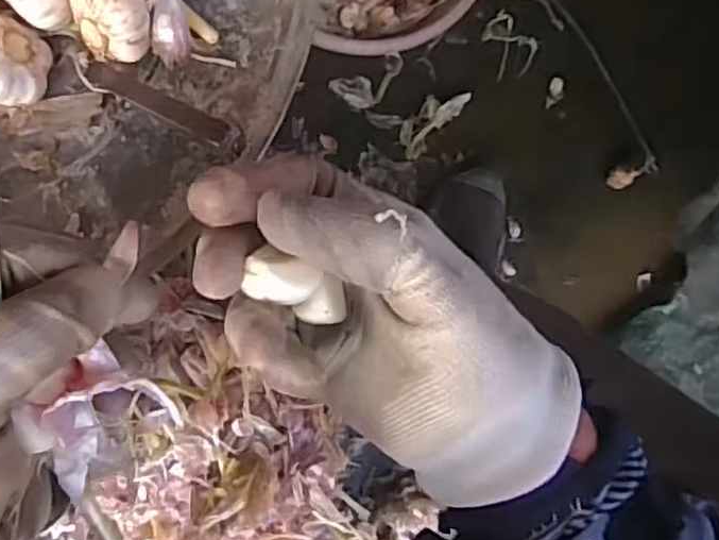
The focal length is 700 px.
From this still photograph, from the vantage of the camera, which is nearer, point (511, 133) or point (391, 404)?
point (391, 404)

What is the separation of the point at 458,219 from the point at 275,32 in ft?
1.515

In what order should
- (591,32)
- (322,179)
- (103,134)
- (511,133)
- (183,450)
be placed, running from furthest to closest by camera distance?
(591,32) > (511,133) > (183,450) > (103,134) > (322,179)

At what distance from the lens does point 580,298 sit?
0.840 meters

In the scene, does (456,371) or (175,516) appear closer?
(456,371)

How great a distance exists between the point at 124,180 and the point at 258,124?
0.080 meters

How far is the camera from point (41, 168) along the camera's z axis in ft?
1.183

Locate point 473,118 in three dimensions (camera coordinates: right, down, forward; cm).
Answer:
(12.5, -17.0, 80.4)

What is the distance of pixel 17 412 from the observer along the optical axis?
0.715ft

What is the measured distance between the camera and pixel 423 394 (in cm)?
26.1

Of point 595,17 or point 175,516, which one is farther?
point 595,17

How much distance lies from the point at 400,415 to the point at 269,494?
18.05 inches

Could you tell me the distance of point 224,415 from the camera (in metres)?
0.664

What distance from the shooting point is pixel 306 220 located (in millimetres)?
235

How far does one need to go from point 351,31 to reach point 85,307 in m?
0.558

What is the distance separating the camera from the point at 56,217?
0.358m

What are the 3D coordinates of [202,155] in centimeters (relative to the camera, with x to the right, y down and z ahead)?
(-8.4, -6.1, 36.3)

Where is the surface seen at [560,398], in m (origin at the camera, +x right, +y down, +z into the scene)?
(0.072, 0.046, 0.270)

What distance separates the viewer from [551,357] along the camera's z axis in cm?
27.4

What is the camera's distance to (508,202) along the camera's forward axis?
82.2 cm

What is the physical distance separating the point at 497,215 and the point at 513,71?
170mm

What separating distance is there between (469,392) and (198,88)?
0.224m

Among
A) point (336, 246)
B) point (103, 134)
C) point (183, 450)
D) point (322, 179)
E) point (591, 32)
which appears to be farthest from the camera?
point (591, 32)
